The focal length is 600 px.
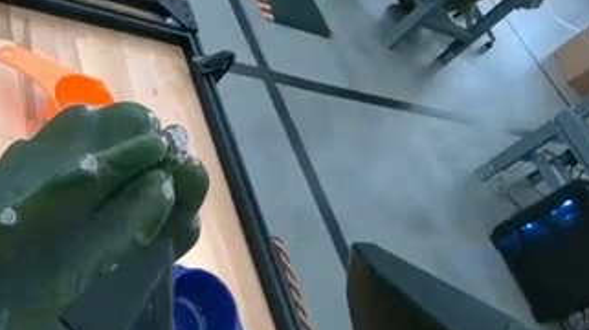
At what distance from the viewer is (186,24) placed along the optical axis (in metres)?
0.808

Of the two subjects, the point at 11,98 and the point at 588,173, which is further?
the point at 588,173

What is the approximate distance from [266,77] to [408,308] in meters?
2.562

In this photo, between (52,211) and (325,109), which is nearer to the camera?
(52,211)

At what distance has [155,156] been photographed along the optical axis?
0.518ft

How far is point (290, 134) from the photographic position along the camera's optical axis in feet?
8.131

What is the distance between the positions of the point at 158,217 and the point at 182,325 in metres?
0.405

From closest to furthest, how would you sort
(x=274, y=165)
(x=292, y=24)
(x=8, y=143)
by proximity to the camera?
(x=8, y=143), (x=274, y=165), (x=292, y=24)

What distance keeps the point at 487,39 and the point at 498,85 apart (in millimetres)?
613

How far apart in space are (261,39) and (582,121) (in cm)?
158.5

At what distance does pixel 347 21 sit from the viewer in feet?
11.594

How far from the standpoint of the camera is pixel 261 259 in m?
0.662

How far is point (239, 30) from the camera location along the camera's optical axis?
2697 millimetres

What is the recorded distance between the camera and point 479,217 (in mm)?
3160

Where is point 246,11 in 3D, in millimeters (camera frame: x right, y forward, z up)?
(-236, 2836, 732)

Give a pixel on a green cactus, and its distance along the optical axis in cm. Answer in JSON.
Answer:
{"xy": [46, 231], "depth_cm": 16.0}

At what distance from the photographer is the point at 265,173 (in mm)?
2224

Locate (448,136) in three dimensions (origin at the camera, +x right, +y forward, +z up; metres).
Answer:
(0.843, 3.498, 0.160)
